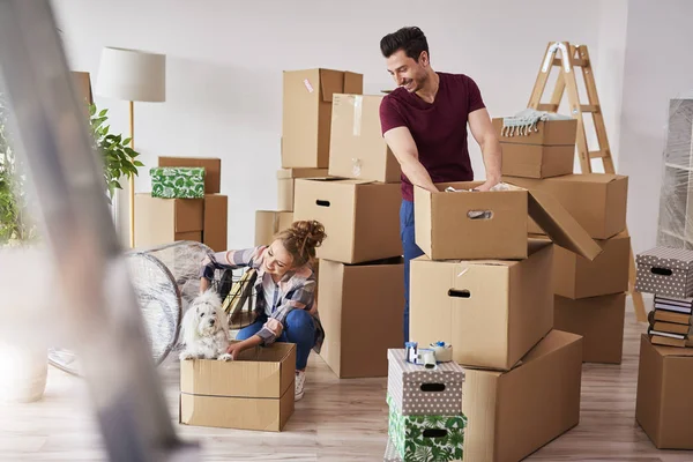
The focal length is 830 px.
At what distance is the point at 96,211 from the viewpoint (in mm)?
341

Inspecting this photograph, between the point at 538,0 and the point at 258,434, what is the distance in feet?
11.3

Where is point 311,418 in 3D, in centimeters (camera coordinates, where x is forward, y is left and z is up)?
(292, 12, -66)

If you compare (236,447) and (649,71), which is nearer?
(236,447)

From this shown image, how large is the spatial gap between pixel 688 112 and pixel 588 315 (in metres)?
1.40

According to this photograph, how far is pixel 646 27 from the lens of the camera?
4559 millimetres

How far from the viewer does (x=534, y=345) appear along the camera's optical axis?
269 cm

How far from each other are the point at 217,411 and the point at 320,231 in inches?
30.3

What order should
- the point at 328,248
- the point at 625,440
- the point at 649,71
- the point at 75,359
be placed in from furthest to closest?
the point at 649,71 → the point at 328,248 → the point at 625,440 → the point at 75,359

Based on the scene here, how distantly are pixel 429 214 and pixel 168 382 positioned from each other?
2.05 m

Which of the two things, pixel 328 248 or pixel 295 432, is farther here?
pixel 328 248

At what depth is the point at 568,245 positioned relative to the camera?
2.62m

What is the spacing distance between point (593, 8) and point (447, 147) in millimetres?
2718

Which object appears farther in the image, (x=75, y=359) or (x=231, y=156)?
(x=231, y=156)

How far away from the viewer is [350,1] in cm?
500

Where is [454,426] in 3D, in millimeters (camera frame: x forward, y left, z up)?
(2283, -298, -540)

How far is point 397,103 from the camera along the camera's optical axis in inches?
109

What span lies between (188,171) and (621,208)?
2037mm

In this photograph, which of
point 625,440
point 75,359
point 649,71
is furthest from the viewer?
point 649,71

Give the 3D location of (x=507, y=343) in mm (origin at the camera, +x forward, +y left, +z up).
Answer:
(2371, -461, -322)

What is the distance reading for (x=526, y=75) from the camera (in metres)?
5.11

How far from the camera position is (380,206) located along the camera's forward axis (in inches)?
132

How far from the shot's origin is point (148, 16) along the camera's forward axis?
490 cm
